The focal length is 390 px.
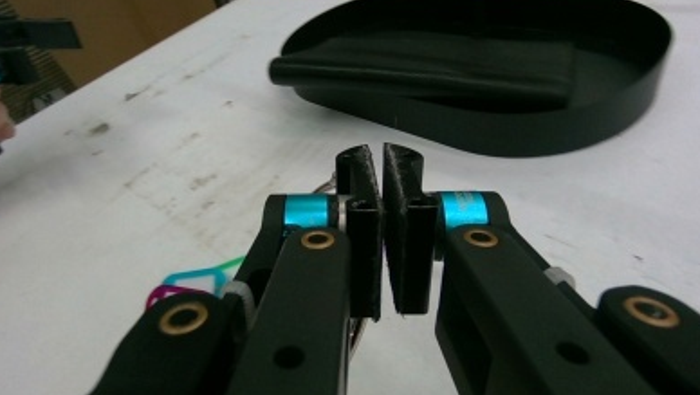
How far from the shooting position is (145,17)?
5.562ft

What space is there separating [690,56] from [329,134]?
237 mm

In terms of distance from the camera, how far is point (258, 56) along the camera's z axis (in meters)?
0.45

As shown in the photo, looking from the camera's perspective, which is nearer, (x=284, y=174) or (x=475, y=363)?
(x=475, y=363)

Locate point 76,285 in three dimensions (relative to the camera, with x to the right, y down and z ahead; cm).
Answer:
(-17.2, 5.6, 24.2)

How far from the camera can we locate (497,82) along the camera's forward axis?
0.21 meters

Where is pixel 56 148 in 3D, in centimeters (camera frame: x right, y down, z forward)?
(-31.1, -5.2, 40.9)

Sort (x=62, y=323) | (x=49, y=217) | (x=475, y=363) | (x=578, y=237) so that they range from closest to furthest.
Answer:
(x=475, y=363) → (x=578, y=237) → (x=62, y=323) → (x=49, y=217)

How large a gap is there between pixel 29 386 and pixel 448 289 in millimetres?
231

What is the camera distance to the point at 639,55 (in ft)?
0.84

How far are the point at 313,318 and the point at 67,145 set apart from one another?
462 millimetres

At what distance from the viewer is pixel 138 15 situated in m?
1.68

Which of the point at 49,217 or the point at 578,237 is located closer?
the point at 578,237

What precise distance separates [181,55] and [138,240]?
35.8 cm

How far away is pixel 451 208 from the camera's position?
0.297 ft

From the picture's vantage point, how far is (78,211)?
305mm

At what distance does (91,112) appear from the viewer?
458 millimetres

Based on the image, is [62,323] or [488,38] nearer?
[62,323]

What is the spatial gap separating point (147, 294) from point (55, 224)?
0.471 ft

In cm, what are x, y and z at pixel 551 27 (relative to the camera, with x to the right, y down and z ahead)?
(15.6, -13.1, 30.5)

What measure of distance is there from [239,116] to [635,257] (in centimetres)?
30.3

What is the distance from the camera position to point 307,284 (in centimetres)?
6.4

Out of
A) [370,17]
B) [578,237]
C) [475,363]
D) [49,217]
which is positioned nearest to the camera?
[475,363]
